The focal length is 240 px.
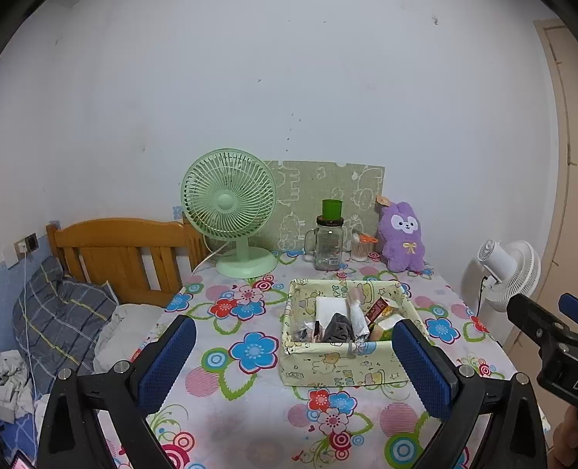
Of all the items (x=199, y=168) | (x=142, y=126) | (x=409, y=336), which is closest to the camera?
(x=409, y=336)

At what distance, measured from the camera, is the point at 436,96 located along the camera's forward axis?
0.583 m

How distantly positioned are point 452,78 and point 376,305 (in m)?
0.838

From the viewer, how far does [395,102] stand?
0.606m

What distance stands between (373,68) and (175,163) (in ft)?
2.299

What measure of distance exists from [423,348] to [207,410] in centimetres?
30.6

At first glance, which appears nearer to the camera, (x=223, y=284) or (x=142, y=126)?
(x=223, y=284)

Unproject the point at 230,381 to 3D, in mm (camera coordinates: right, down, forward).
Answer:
(-90, 219, 297)

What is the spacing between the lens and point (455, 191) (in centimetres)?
68.5

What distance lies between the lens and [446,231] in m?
0.734

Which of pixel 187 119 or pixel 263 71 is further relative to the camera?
pixel 187 119

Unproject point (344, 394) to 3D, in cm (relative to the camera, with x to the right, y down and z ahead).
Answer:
(7.9, 22.7, 27.3)

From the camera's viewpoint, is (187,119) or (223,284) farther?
(187,119)

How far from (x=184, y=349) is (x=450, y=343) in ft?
1.509

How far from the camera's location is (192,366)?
31.8 cm

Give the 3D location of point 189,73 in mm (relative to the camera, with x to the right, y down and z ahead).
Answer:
(-319, -524, 583)

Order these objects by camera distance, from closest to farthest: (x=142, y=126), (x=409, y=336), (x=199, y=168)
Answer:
(x=409, y=336), (x=199, y=168), (x=142, y=126)

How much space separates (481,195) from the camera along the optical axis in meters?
0.682

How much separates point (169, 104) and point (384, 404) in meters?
0.926

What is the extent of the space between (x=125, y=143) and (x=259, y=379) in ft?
2.788

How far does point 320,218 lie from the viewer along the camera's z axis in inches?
24.07

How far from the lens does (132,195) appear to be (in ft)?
2.348

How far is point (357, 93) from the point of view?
604mm
